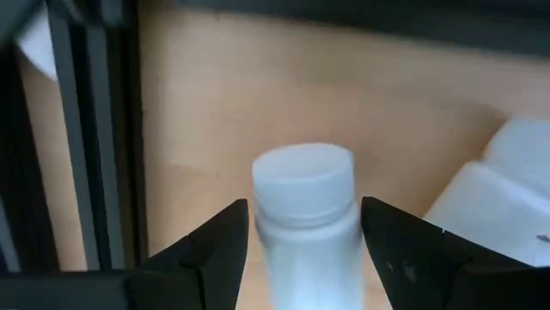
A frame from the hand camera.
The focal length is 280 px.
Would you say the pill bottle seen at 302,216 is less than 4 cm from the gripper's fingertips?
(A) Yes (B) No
A
